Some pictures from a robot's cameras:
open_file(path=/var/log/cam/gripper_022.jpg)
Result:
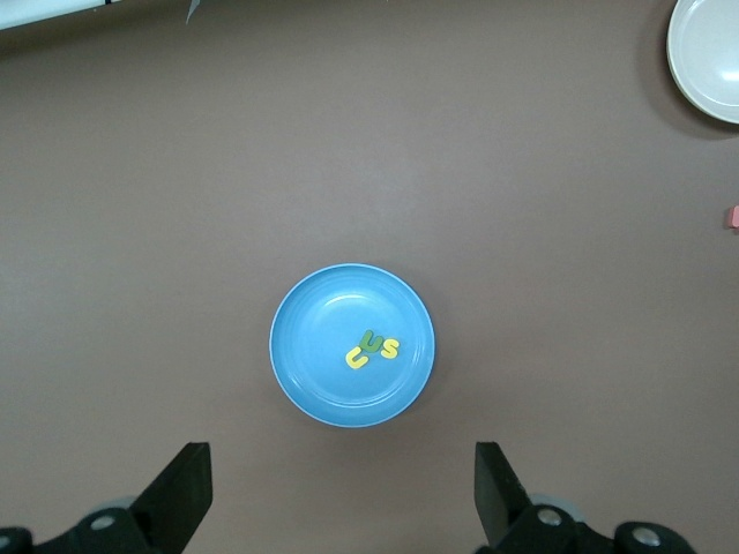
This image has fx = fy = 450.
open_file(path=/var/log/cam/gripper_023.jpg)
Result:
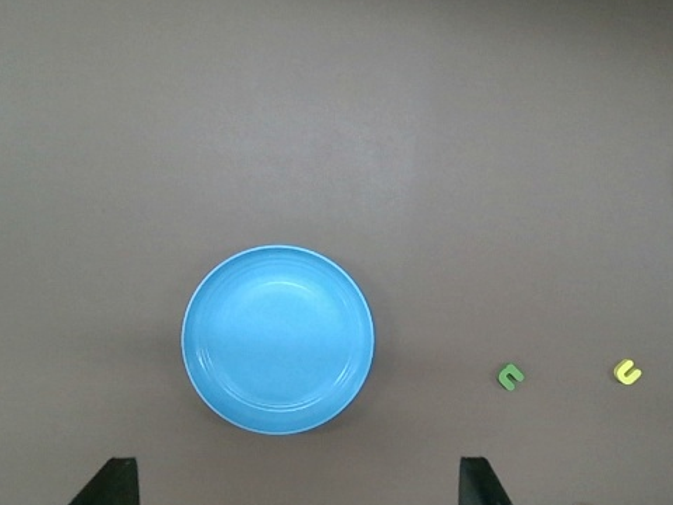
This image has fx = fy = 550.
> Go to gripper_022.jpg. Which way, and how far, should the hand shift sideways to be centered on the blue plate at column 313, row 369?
64 millimeters left.
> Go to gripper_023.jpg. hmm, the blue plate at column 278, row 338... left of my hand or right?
Left.
